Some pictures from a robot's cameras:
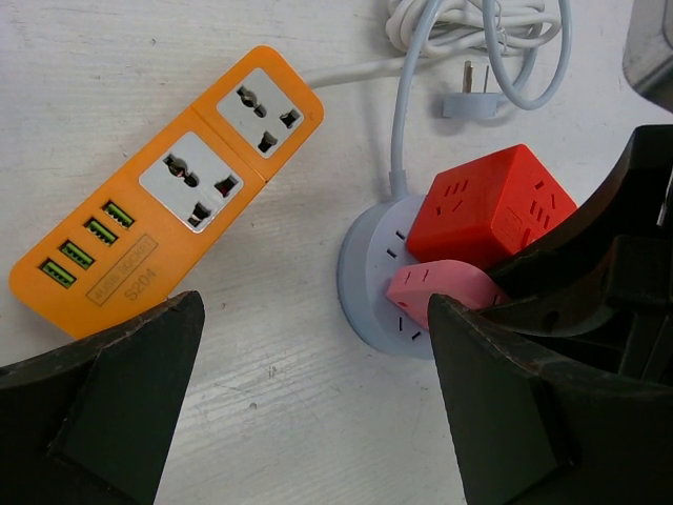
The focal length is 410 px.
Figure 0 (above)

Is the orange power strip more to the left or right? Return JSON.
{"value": "left"}
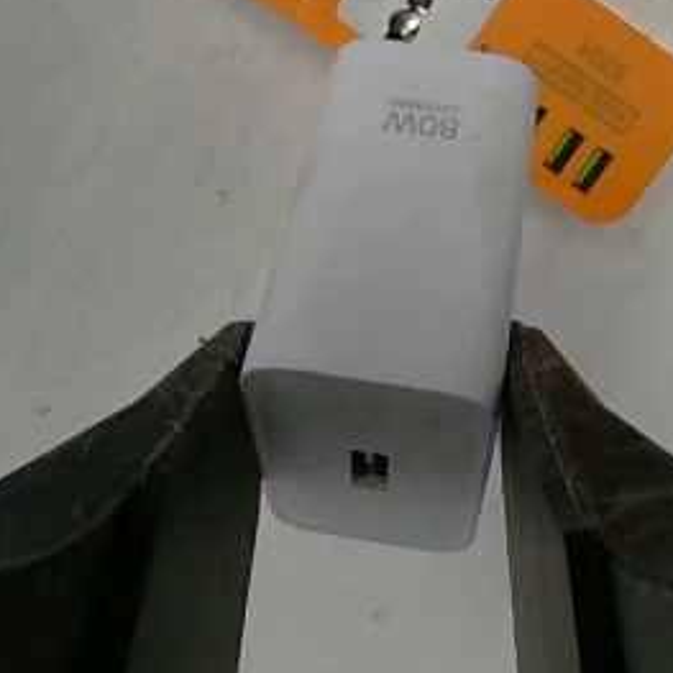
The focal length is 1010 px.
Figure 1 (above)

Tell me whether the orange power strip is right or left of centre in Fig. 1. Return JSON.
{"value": "right"}
